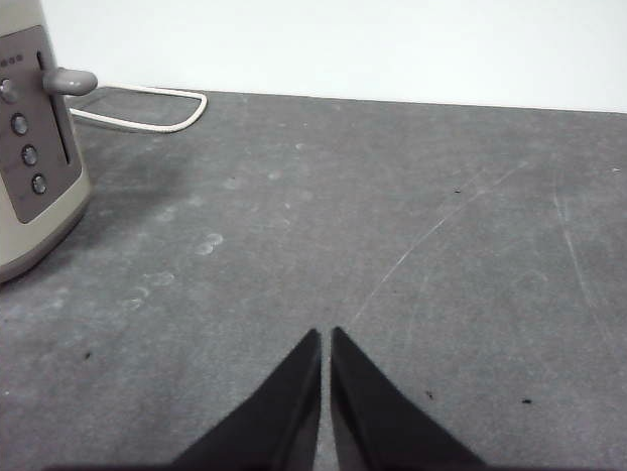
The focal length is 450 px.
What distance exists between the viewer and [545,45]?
0.64 m

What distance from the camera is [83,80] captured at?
311 mm

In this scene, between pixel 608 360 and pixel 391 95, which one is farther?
pixel 391 95

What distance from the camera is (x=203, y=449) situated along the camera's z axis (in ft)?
0.23

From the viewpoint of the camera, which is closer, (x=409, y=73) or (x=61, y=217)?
(x=61, y=217)

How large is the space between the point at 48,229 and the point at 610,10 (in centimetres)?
71.6

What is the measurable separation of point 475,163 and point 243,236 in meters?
0.29

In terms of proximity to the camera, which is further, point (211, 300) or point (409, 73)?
point (409, 73)

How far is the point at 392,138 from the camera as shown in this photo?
574 millimetres

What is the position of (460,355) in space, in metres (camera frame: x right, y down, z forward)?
(0.089, 0.073, 0.275)

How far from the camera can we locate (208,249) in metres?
0.36

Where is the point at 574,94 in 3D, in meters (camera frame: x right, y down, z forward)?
(0.388, -0.210, 0.670)

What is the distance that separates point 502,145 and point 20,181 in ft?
1.67

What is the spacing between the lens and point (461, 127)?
2.029ft

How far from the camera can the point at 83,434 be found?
0.23 m

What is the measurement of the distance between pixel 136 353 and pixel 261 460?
22.9 centimetres

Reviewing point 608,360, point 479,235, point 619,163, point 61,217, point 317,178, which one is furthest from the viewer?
point 619,163

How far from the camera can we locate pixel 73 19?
68.7 cm

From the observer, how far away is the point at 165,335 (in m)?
0.28

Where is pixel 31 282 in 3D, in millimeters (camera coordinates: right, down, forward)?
(-196, 33, 322)

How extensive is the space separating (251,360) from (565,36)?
0.64 meters

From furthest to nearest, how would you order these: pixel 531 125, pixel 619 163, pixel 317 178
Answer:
1. pixel 531 125
2. pixel 619 163
3. pixel 317 178

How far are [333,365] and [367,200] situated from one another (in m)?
0.34
